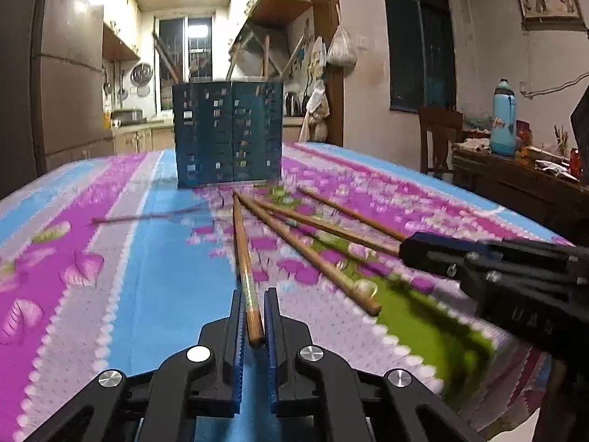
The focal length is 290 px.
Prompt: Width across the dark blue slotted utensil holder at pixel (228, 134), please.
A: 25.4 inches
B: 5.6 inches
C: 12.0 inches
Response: B

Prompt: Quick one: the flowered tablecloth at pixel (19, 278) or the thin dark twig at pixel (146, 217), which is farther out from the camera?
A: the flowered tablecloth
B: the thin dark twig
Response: B

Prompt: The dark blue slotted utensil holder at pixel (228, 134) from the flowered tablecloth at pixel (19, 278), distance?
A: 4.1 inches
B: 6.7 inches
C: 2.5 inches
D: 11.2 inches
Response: D

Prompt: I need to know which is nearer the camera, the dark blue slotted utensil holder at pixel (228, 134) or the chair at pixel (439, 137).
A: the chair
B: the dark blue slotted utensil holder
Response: B

